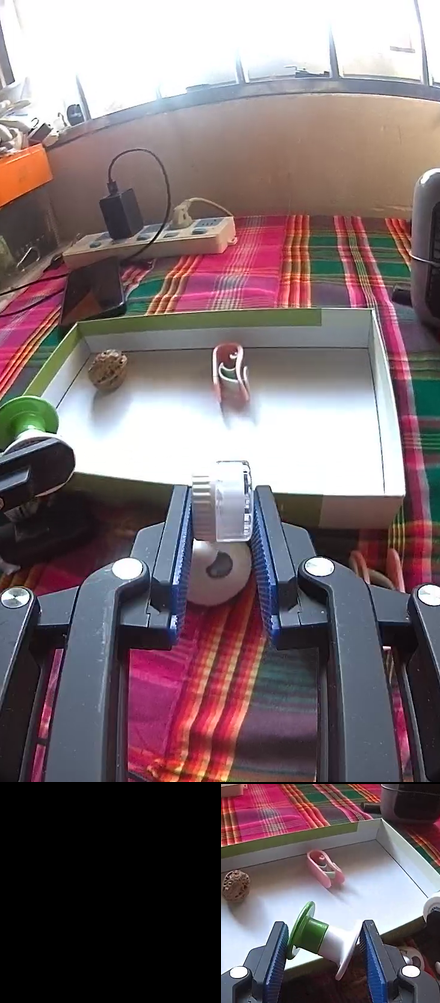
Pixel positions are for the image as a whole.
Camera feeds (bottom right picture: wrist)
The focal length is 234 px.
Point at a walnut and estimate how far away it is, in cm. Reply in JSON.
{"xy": [235, 884], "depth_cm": 20.3}
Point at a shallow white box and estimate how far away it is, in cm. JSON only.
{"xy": [411, 857], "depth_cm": 26.1}
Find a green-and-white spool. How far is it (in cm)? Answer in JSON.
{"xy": [321, 941], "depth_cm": 11.0}
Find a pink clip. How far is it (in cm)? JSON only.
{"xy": [325, 869], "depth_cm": 25.3}
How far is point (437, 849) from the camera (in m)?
0.327
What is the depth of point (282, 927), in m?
0.110
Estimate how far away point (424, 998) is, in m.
0.062
